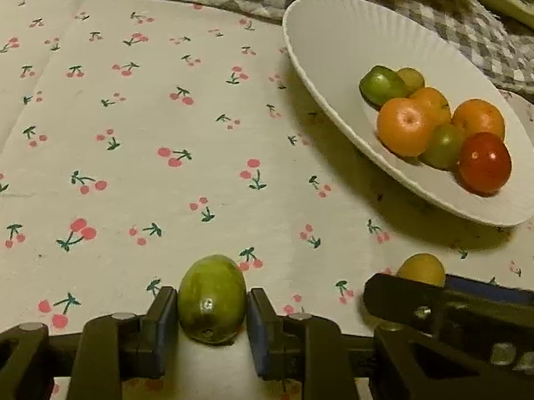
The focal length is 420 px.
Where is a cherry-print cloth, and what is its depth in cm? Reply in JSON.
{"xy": [3, 158], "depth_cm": 19.3}
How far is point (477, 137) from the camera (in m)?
0.22
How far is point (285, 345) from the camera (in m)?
0.11
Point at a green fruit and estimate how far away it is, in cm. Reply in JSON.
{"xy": [211, 300], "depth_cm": 14.6}
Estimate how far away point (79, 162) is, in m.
0.20
